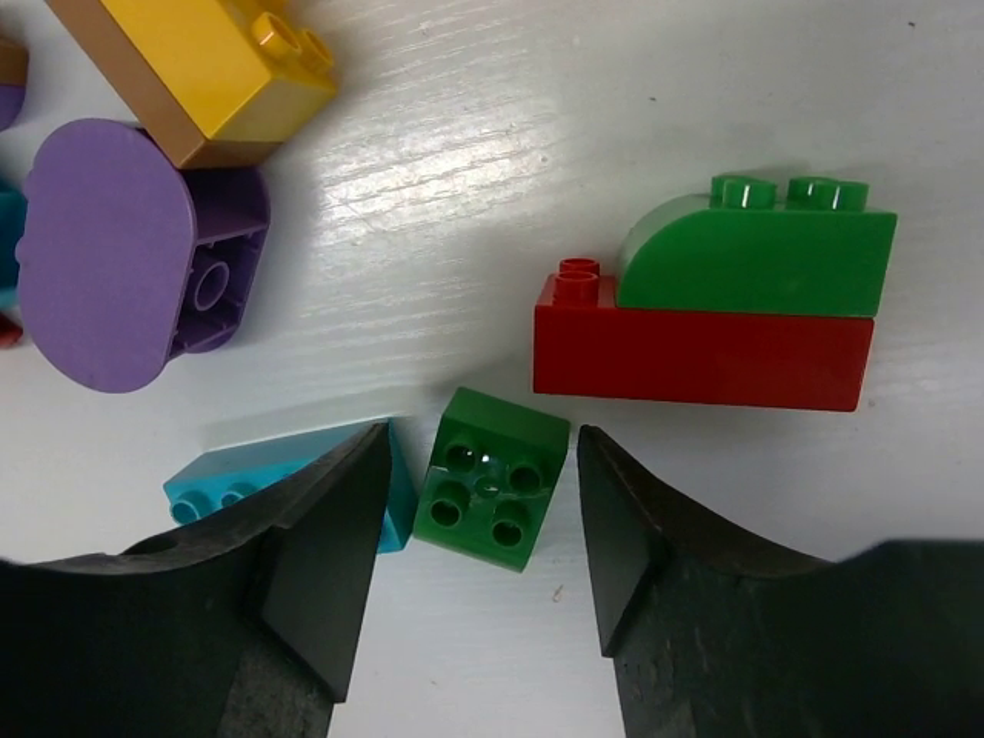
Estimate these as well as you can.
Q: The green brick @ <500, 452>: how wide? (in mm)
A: 31
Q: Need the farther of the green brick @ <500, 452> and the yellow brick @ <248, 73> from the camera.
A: green brick
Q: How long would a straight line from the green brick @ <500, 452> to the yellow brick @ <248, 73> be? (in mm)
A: 95
